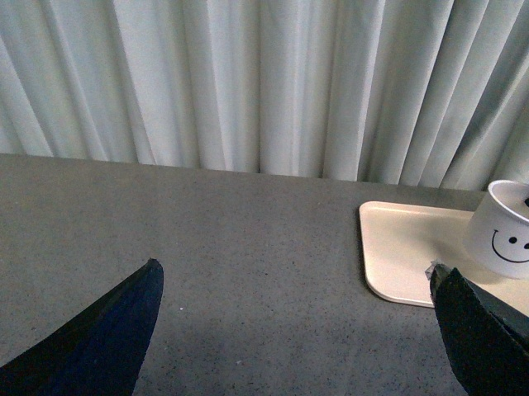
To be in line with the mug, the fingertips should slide 255 millimeters right.
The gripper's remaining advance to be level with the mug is 222 millimeters.
